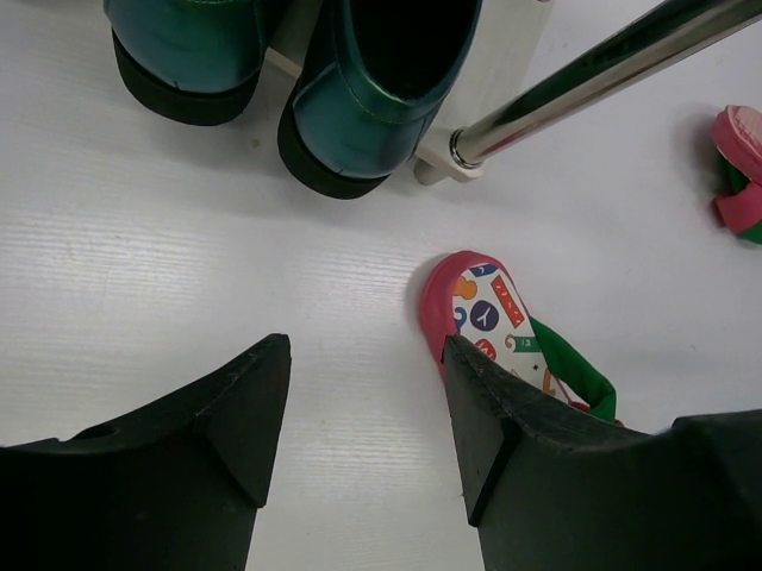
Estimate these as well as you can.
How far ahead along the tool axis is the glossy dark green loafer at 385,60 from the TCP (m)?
0.129 m

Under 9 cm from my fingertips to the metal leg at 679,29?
no

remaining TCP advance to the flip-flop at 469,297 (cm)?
14.1 cm

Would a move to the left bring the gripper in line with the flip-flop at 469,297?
no

